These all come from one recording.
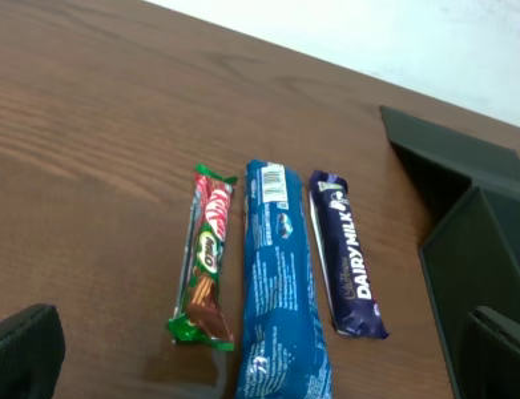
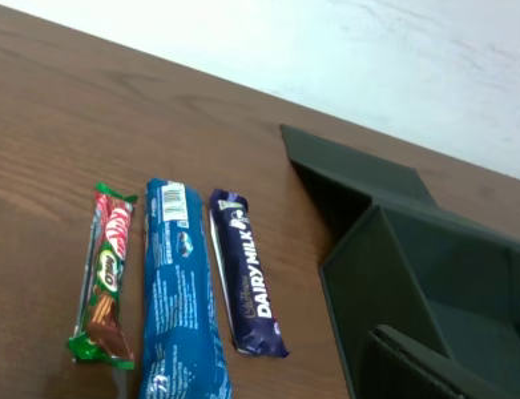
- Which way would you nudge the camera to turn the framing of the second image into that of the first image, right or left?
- Left.
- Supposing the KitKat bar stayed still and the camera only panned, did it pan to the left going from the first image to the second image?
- No.
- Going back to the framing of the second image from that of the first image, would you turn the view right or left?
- Right.
